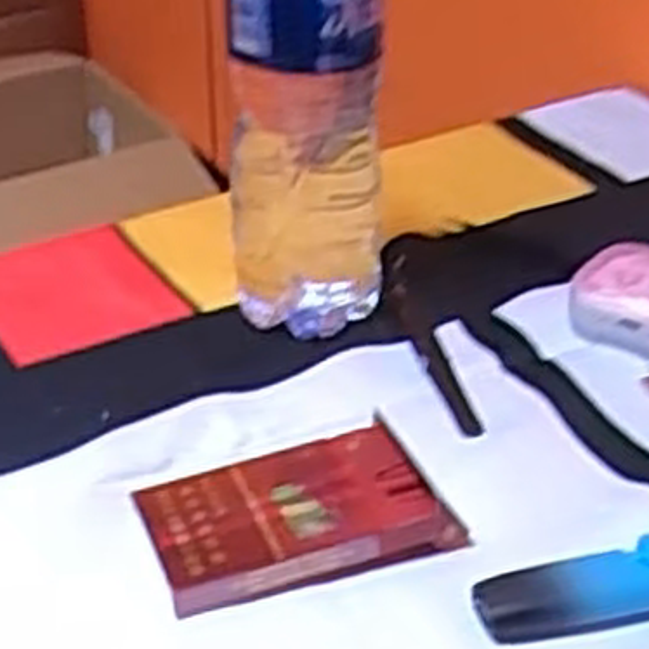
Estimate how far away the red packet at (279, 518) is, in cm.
45.2
